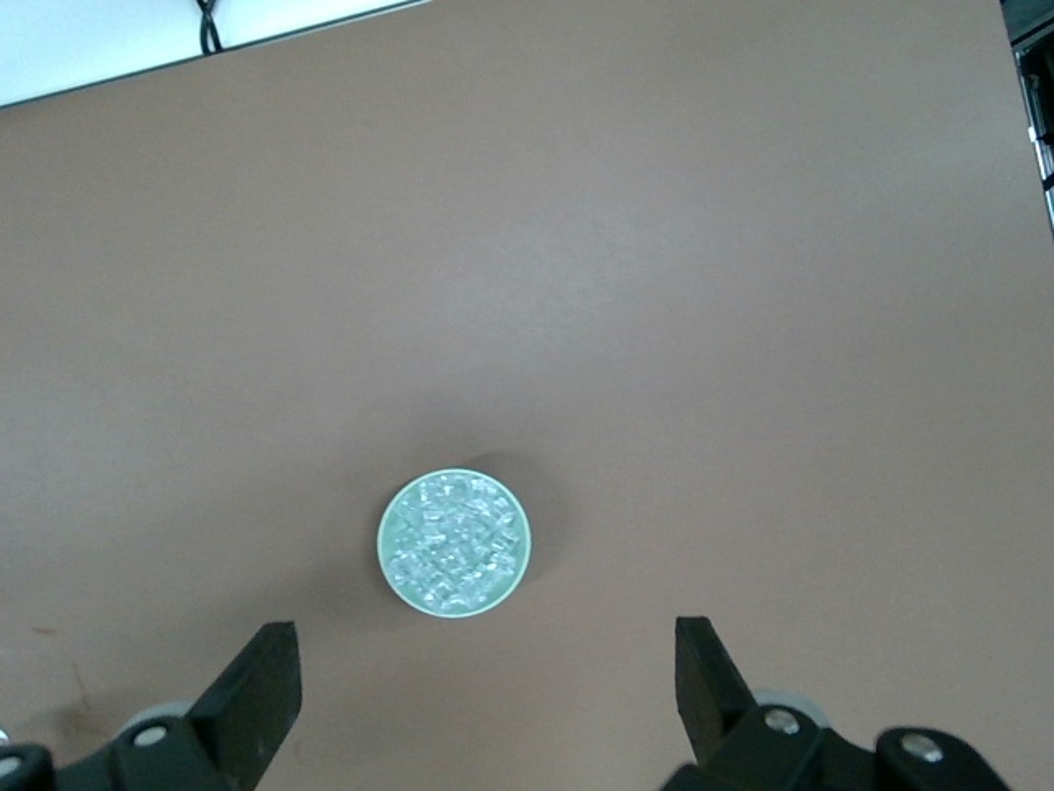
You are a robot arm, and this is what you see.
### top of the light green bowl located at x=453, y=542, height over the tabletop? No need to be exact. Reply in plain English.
Its top is 2 inches up.

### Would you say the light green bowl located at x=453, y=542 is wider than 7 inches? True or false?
false

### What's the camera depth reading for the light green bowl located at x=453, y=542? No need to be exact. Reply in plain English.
The depth is 23 inches.

